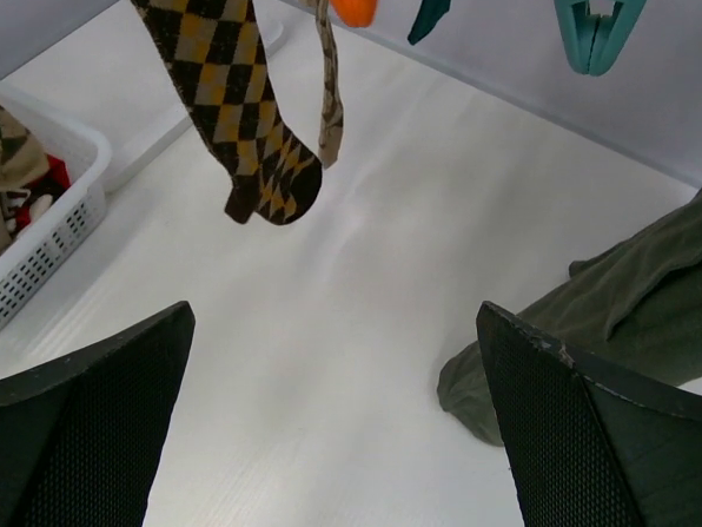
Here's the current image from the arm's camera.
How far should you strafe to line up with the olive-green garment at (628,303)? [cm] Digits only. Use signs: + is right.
13.4
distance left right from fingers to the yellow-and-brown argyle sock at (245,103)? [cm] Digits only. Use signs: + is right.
-6.0
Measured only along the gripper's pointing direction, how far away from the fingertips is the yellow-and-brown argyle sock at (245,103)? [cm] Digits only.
18.3
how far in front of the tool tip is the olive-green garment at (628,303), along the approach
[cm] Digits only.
3.5
